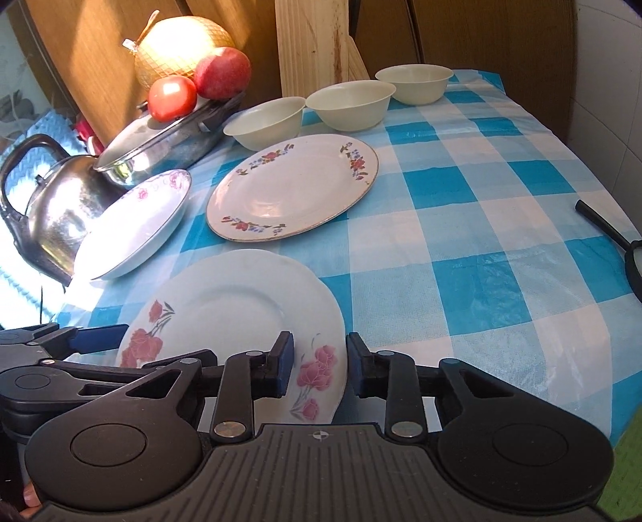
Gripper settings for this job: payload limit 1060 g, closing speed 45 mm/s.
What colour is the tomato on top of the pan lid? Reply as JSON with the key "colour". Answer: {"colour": "red"}
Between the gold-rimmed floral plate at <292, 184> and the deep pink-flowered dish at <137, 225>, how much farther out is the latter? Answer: 6.2 cm.
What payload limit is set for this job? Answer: The payload limit is 1060 g.
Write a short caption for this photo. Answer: Floral dishes, bowls and cookware laid out on a checked tablecloth.
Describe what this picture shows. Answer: A black gripper reaches over a table with a blue and white checked cloth, holding flower-patterned plates, three pale bowls, a metal kettle and a lidded pan with produce on top.
